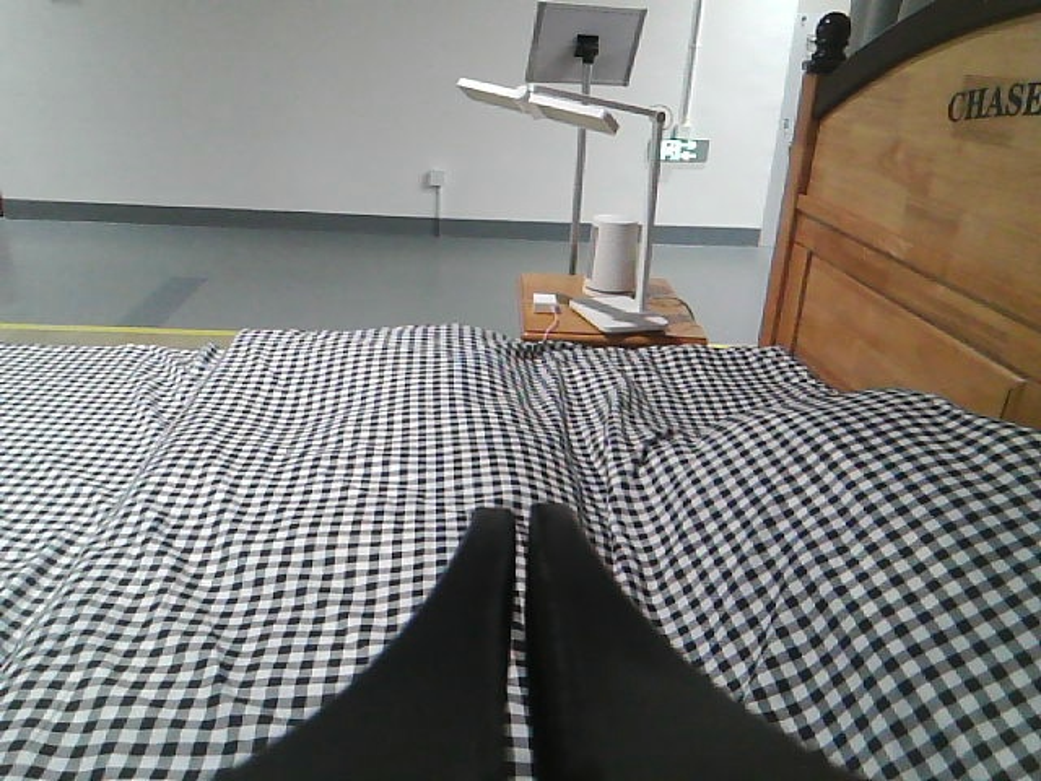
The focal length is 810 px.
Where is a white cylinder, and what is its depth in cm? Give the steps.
Position in the image: (614, 251)
Opposite edges: (610, 293), (616, 217)
Span in the image = √((616 − 610)² + (293 − 217)²) = 76 px
Actual span ≈ 18.2 cm
Depth = focal length × actual span / span in the image = 810 × 18.2 / 76 = 194.0 cm
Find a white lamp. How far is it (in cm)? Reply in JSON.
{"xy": [561, 106], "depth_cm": 143.9}
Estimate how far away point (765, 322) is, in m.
1.638
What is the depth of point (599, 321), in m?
1.768
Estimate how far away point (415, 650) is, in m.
0.082
